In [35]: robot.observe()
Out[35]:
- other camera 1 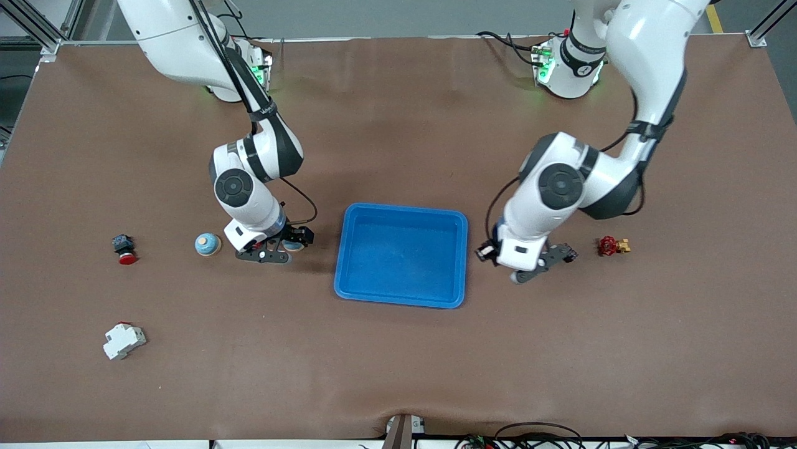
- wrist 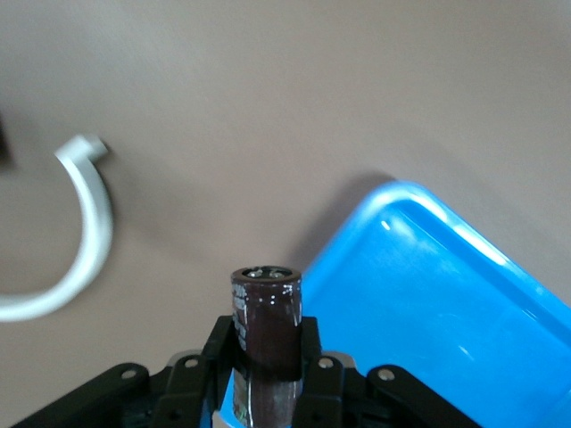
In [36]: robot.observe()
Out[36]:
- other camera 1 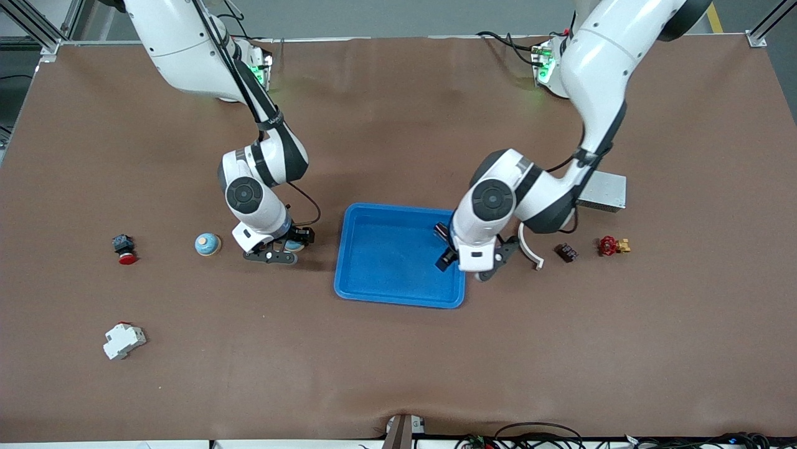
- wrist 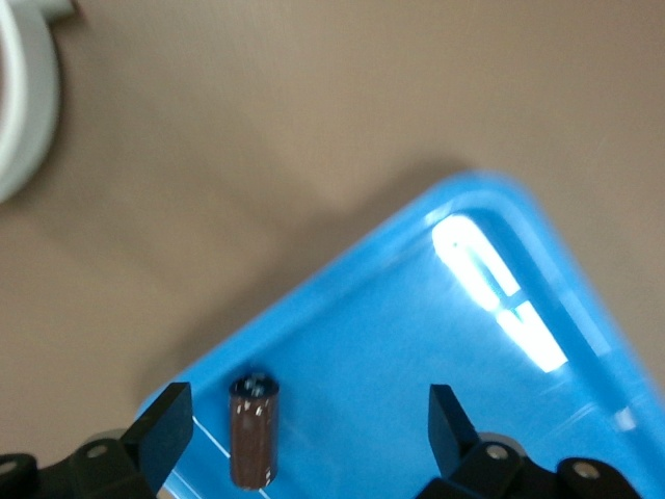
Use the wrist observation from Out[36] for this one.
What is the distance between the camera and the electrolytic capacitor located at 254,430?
About 225 millimetres

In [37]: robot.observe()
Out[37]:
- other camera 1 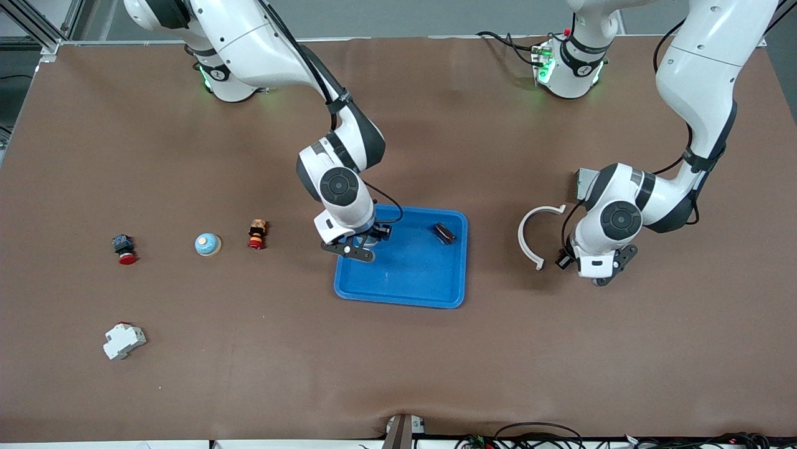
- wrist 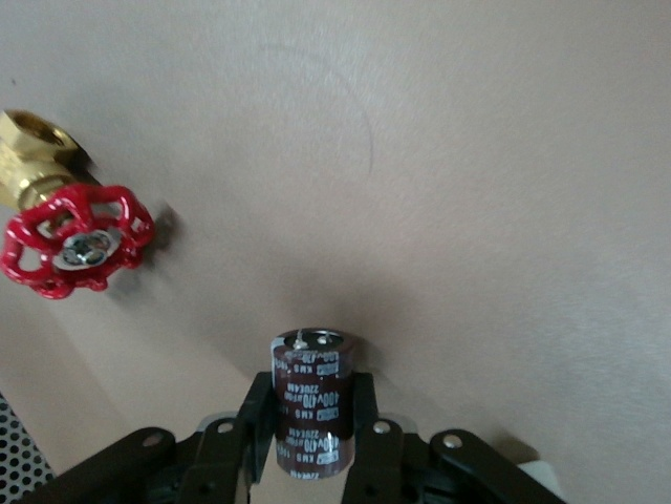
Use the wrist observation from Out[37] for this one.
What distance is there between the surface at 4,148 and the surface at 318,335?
About 140 millimetres

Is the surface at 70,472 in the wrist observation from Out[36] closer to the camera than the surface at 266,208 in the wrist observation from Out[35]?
Yes

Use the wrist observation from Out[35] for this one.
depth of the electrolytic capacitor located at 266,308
About 138 millimetres

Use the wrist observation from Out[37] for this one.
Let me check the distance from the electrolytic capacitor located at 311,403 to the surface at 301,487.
About 64 millimetres

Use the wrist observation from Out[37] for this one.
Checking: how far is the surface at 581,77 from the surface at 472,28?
About 41 millimetres

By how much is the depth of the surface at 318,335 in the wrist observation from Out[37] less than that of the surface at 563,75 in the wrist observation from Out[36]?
56 millimetres

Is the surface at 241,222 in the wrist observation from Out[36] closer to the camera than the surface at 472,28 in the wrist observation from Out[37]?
No

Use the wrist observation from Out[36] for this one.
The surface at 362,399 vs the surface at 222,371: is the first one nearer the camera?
No

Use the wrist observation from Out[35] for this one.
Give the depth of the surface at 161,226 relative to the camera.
About 290 millimetres

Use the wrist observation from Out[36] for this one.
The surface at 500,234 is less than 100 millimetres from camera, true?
No

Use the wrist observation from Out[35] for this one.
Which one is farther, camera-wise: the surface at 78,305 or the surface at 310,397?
The surface at 78,305

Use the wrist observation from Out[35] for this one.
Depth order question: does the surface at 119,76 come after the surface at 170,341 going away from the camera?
No

